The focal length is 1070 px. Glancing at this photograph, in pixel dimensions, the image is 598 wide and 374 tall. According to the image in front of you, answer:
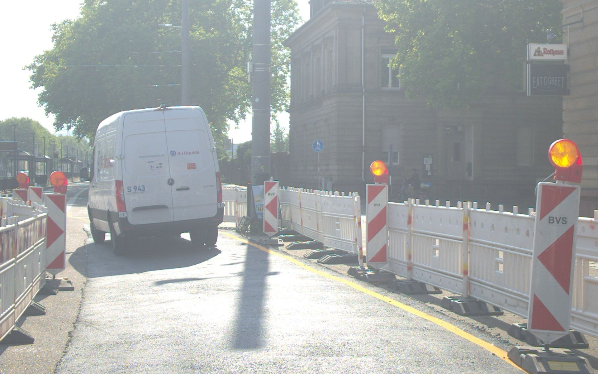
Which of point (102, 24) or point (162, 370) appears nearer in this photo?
point (162, 370)

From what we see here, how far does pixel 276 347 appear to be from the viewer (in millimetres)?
8541

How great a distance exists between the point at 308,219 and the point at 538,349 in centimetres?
1551

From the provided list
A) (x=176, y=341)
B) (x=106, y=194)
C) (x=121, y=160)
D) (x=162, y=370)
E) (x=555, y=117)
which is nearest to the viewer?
(x=162, y=370)

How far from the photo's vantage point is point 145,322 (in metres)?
10.5

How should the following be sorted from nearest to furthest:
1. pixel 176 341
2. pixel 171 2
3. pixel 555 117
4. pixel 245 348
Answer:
pixel 245 348 < pixel 176 341 < pixel 555 117 < pixel 171 2

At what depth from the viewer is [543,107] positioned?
55.7 metres

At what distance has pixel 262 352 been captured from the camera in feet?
27.1

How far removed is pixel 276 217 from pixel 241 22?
51.6m

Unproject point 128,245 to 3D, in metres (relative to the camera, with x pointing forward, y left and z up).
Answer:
(19.23, 3.04, -1.12)

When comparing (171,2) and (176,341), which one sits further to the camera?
(171,2)

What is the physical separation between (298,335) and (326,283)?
179 inches

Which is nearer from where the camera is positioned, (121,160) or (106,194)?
(121,160)

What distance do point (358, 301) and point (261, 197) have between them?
14.1m

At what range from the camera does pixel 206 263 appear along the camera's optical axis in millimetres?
16780

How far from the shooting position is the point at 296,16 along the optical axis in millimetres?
73496

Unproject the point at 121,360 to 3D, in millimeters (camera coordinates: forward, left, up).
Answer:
(8393, 1382, -1383)

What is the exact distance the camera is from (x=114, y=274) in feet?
54.0

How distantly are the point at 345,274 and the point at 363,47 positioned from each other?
4084cm

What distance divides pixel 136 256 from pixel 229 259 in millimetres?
2885

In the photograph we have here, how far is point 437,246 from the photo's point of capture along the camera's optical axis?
12539 millimetres

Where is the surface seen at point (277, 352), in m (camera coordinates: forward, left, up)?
(8.36, 0.15, -1.31)

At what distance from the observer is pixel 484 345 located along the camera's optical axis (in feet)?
27.7
